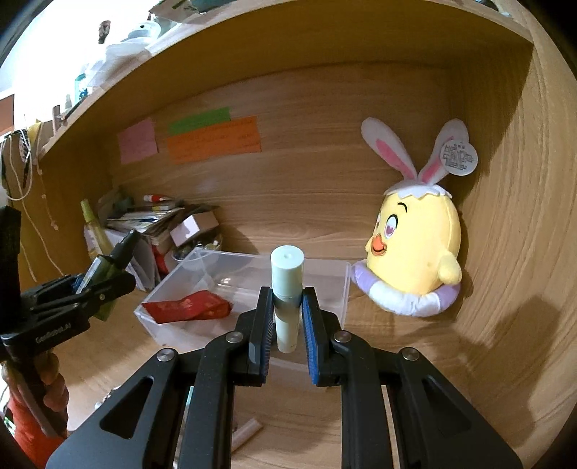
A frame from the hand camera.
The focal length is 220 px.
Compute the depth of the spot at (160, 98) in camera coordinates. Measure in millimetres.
302 millimetres.

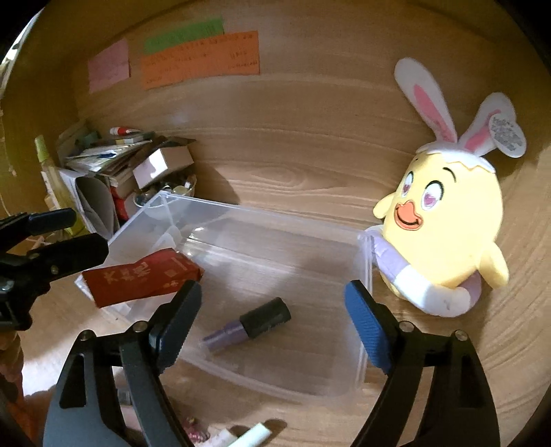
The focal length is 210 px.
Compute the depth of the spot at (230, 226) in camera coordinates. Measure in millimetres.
247 millimetres.

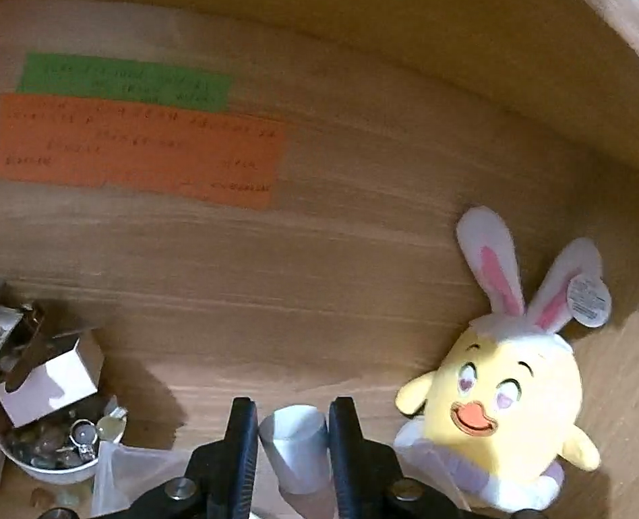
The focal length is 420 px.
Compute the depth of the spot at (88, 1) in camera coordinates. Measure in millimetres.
199 millimetres.

